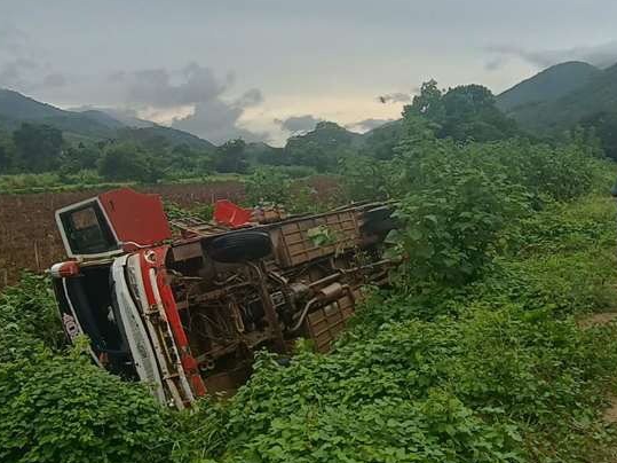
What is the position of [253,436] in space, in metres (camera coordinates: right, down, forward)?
(-0.39, 1.47, 3.88)

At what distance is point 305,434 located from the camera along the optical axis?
122 inches

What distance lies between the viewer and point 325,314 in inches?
299

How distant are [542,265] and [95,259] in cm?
628

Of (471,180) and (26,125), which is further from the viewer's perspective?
(26,125)

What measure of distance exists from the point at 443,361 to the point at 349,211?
5.23m

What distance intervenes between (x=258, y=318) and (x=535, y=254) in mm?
5242

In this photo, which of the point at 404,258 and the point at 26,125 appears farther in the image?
the point at 26,125

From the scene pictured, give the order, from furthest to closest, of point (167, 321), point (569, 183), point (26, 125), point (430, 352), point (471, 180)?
1. point (26, 125)
2. point (569, 183)
3. point (471, 180)
4. point (167, 321)
5. point (430, 352)

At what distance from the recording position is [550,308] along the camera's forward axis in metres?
5.45

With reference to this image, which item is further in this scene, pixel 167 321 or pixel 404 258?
pixel 404 258

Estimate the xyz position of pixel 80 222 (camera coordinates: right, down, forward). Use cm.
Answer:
(-318, -12, 758)

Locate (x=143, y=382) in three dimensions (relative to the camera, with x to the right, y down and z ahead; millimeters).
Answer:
(-1692, 1547, 5554)

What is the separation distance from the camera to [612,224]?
435 inches

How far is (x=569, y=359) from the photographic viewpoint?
15.2 ft

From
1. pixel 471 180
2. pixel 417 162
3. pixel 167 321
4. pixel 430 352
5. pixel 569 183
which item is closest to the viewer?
pixel 430 352

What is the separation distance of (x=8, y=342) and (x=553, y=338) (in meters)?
5.93

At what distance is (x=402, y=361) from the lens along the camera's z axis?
14.9 feet

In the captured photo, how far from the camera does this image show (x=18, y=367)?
458 cm

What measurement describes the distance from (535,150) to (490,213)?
12553 mm

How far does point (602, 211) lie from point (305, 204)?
718 centimetres

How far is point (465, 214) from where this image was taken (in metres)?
6.60

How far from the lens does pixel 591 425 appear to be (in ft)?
12.5
